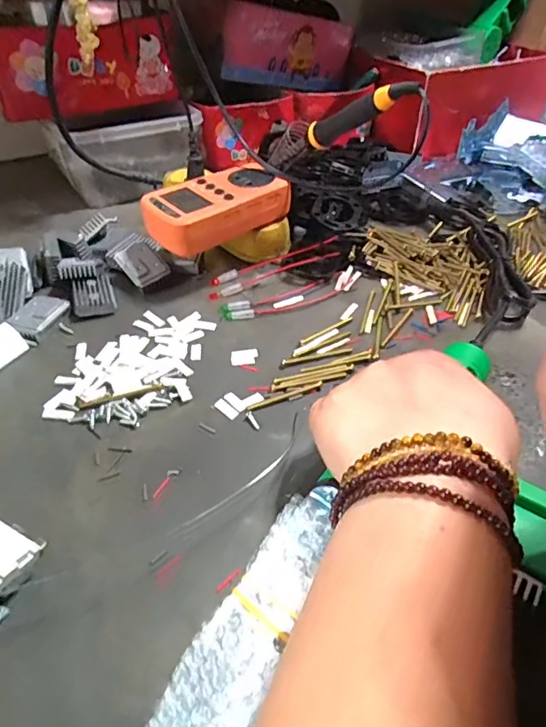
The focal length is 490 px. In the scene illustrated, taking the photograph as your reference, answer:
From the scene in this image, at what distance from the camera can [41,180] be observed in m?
0.678

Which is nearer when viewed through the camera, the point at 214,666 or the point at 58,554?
the point at 214,666

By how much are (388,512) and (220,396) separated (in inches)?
7.56

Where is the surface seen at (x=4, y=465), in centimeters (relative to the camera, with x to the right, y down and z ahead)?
(-16.1, 6.2, 29.5)

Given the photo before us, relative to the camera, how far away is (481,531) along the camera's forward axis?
0.158 meters

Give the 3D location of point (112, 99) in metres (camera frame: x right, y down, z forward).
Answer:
(-0.192, -0.315, 0.587)

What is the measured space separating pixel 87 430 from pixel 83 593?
0.108 metres

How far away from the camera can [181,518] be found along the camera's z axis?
0.889ft

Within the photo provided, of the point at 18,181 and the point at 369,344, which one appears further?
the point at 18,181

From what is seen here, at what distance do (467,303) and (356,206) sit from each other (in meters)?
0.176

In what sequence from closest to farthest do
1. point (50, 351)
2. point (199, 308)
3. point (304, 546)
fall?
point (304, 546) → point (50, 351) → point (199, 308)

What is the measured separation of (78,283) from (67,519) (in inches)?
8.94

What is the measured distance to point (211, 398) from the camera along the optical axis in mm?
340

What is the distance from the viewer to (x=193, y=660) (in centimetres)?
19.2

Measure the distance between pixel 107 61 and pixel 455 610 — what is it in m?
0.640

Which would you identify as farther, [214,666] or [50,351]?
[50,351]

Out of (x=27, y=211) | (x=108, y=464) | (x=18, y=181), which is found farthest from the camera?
(x=18, y=181)

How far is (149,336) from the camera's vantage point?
393 mm

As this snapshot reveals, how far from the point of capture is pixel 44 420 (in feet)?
1.065

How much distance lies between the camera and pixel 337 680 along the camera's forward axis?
0.131m

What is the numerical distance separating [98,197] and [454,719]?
1.938ft

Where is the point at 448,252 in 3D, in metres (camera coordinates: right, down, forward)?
(0.169, -0.107, 0.473)

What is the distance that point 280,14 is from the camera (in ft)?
2.044
